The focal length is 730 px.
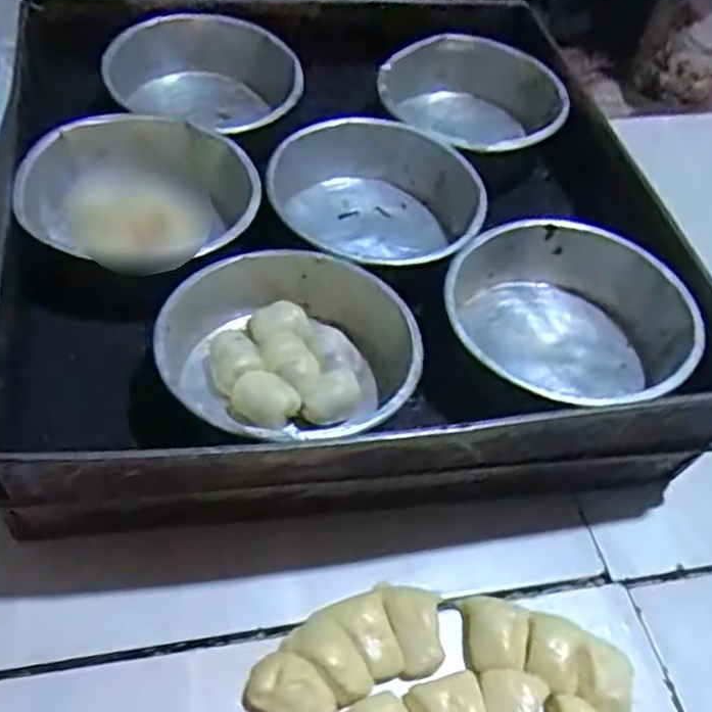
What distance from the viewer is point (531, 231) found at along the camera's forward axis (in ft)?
1.79

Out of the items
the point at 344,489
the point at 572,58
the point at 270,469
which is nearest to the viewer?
the point at 270,469

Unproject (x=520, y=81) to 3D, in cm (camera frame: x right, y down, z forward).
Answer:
(15.0, -25.1, 71.3)

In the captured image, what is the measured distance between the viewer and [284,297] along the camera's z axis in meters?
0.50

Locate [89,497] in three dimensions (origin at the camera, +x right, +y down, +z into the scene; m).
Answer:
(-0.152, 0.081, 0.398)

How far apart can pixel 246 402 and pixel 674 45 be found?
250.4cm

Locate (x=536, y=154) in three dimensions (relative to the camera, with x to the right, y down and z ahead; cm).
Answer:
(15.5, -17.3, 66.7)

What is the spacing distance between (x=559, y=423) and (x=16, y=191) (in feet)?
1.23

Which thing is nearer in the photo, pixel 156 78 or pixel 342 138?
pixel 342 138

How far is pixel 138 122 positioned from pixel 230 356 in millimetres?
209

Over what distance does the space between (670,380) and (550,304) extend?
0.12 m

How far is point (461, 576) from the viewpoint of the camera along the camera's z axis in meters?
0.47

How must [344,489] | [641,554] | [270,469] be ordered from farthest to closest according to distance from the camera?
[641,554] → [344,489] → [270,469]

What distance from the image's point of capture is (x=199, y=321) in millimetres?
477

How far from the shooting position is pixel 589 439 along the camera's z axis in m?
0.45

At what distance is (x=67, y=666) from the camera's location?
1.311 feet

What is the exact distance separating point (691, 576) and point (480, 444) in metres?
0.19

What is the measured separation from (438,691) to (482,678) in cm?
2.8

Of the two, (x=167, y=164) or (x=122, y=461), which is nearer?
(x=122, y=461)

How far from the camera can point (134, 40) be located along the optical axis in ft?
2.06

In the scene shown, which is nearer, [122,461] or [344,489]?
[122,461]

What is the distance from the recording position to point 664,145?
792 millimetres

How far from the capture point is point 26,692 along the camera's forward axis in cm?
38.9
